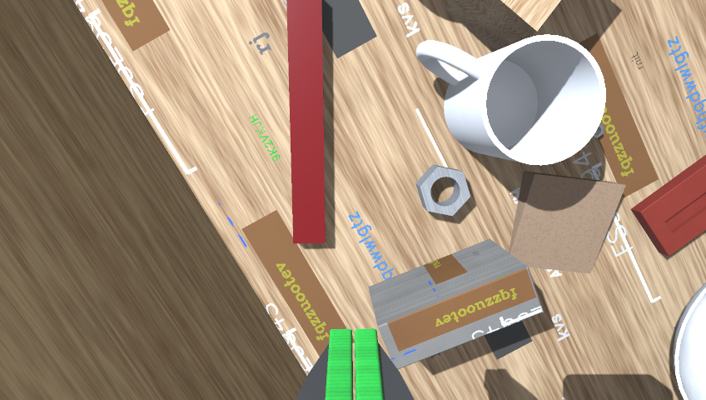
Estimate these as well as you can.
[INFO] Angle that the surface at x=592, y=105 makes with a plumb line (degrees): 0°
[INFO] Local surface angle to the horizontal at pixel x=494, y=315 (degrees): 0°
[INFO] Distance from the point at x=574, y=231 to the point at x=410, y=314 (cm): 15.0 cm
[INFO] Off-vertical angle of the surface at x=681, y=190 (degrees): 89°
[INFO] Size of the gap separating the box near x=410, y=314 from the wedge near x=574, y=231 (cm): 0.5 cm
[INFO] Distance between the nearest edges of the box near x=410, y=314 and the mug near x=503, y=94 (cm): 6.3 cm
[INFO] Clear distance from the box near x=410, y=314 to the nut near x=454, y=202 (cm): 3.2 cm
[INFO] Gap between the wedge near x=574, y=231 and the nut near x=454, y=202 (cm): 4.2 cm
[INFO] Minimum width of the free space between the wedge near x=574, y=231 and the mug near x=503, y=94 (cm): 1.9 cm
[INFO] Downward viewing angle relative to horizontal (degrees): 80°
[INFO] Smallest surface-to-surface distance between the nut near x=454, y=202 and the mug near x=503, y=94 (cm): 1.7 cm
